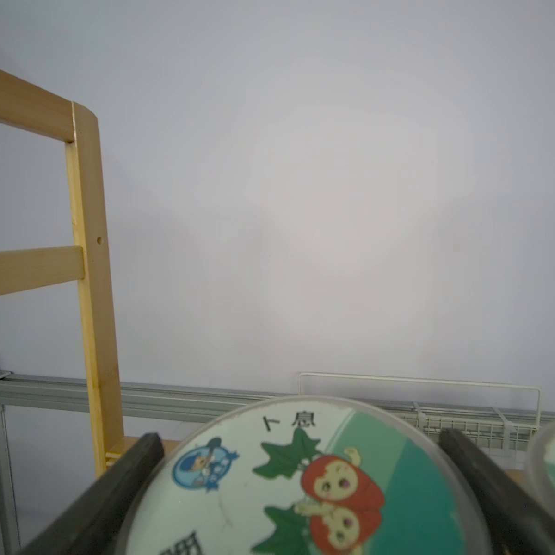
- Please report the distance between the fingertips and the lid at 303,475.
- 17 mm
